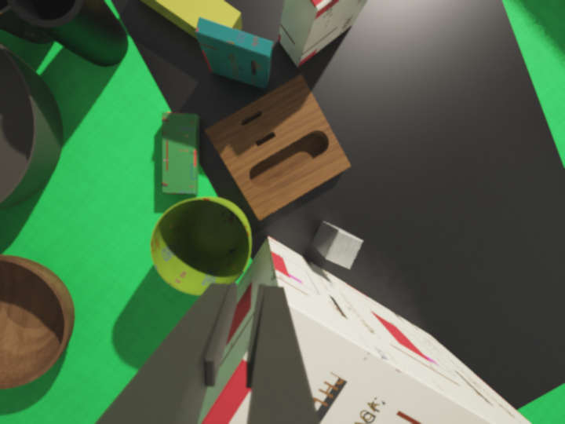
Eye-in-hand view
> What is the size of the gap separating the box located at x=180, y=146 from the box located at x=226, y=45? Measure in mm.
39 mm
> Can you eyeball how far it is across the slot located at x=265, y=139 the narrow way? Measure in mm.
5 mm
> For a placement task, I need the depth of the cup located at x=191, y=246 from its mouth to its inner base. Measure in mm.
75 mm
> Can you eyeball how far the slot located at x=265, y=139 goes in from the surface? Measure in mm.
8 mm
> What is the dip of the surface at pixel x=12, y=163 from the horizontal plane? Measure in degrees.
0 deg
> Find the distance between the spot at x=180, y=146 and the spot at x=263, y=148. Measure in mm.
68 mm
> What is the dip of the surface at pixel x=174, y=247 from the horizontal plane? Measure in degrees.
86 deg
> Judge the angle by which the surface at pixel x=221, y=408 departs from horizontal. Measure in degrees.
0 deg
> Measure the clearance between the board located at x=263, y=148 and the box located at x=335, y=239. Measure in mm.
31 mm
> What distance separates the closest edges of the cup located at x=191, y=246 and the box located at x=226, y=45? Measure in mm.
98 mm
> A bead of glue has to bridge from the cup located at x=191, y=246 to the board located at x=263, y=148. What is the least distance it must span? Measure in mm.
8 mm
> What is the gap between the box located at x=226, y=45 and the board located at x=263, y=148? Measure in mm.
7 mm
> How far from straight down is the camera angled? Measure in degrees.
7 deg
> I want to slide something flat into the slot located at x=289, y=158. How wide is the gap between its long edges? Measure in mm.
21 mm
